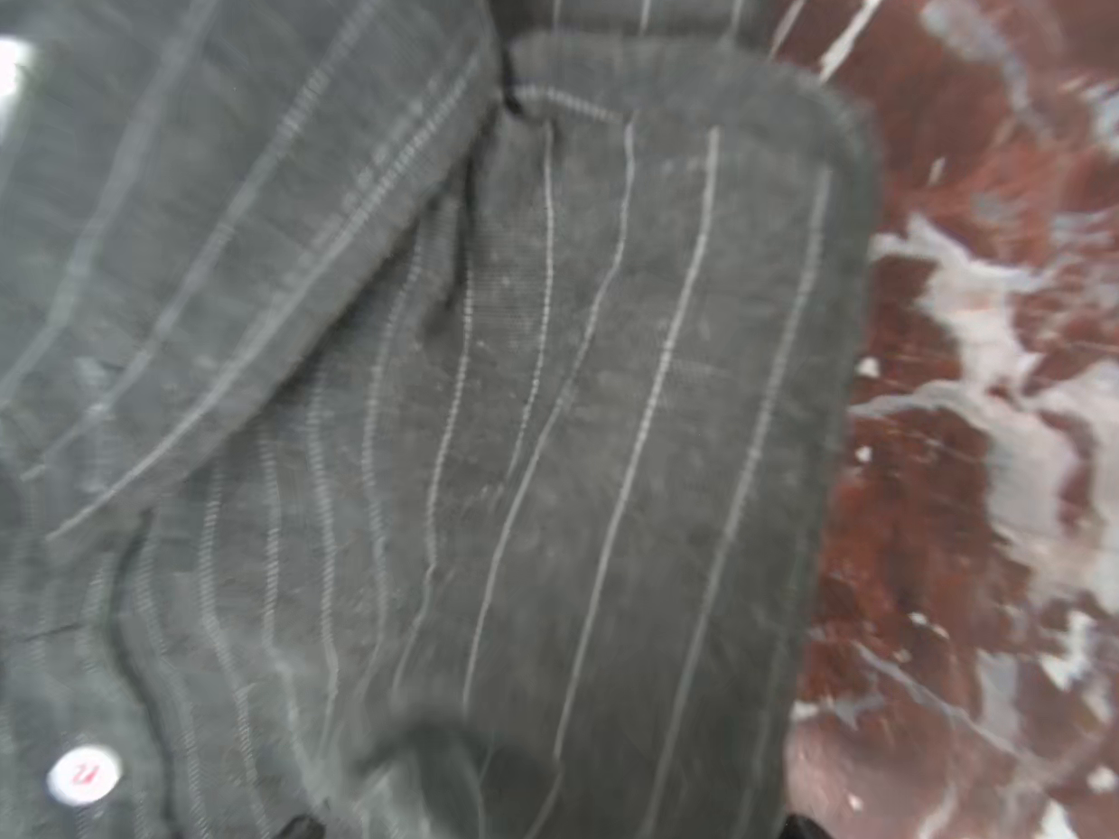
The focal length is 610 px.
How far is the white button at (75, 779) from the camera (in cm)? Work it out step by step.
Real size ≈ 1.6 cm
Opposite edges: (50, 792), (118, 758)
Size in the image = √((118 − 50)² + (792 − 758)²) = 76 px
Depth = focal length × real size ÷ size in the image = 610 × 1.6 ÷ 76 = 12.8 cm
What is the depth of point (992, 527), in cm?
10.5
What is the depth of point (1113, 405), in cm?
9.7
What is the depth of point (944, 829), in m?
0.115
